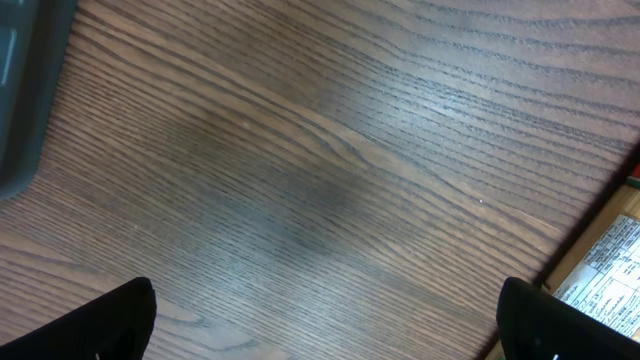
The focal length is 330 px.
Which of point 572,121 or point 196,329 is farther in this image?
point 196,329

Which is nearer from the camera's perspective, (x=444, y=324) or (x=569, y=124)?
(x=569, y=124)

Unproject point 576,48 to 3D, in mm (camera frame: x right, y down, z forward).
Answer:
(139, -72, 175)

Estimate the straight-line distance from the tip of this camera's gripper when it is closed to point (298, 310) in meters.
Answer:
0.138

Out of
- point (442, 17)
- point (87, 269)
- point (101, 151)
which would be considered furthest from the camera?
point (87, 269)

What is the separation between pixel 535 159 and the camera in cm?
19.0

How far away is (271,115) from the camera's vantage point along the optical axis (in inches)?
7.44

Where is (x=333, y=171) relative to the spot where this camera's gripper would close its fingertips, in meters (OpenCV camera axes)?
(0.008, -0.039, 0.101)

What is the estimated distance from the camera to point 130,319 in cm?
8.3

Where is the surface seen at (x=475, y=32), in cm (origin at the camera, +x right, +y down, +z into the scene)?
(8.3, -8.0, 17.4)

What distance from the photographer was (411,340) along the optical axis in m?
0.224

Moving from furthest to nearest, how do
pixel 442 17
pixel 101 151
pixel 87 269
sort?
pixel 87 269, pixel 101 151, pixel 442 17

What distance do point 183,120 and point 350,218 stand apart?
116mm

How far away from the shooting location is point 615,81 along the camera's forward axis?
17.8 cm

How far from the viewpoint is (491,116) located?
0.185 metres

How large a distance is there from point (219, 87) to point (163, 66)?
0.111ft

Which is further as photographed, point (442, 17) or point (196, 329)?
point (196, 329)

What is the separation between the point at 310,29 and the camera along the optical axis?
0.580 ft

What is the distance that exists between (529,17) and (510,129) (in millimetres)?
60

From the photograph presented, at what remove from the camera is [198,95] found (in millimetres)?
187

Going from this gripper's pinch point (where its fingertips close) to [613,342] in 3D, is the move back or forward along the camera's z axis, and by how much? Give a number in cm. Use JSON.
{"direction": "back", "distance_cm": 3.5}

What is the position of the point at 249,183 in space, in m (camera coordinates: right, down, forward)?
(-0.044, 0.002, 0.199)

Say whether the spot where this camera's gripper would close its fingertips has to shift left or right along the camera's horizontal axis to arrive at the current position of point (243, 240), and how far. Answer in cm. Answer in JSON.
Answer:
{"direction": "left", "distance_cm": 4.9}

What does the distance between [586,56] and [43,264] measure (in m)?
0.360

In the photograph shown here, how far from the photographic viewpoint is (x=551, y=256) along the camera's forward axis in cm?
20.5

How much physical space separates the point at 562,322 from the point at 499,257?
0.152m
